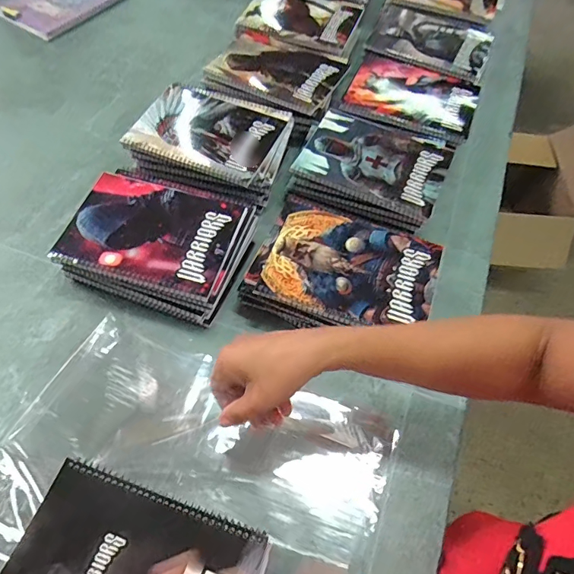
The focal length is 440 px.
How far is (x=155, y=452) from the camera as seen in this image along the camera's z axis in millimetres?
452

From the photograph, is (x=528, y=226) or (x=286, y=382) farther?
(x=528, y=226)

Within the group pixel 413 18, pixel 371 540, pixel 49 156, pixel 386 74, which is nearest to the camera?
pixel 371 540

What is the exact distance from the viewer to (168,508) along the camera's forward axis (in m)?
0.372

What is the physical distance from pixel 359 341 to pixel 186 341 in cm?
26.4

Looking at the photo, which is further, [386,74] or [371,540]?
[386,74]

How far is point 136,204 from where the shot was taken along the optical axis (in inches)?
22.36

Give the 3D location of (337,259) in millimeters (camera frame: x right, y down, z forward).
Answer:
(61, -31, 540)

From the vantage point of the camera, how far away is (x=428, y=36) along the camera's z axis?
832 mm

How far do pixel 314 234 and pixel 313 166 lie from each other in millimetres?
119

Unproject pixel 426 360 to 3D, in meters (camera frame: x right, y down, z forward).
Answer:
(0.111, 0.060, 0.352)

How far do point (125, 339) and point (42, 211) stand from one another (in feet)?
0.838

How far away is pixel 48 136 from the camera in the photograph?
0.712 metres

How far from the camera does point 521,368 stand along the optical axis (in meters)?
0.349

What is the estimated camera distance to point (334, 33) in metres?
0.830

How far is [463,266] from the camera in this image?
0.632 meters

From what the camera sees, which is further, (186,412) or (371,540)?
(186,412)

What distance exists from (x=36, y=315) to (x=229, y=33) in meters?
0.663

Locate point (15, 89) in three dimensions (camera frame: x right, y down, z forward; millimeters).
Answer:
(-473, -340, 793)

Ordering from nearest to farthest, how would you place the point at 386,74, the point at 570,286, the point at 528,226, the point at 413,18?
the point at 386,74
the point at 413,18
the point at 528,226
the point at 570,286

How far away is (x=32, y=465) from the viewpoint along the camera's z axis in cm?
43.5

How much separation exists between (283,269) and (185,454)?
235mm

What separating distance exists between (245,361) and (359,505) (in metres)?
0.220
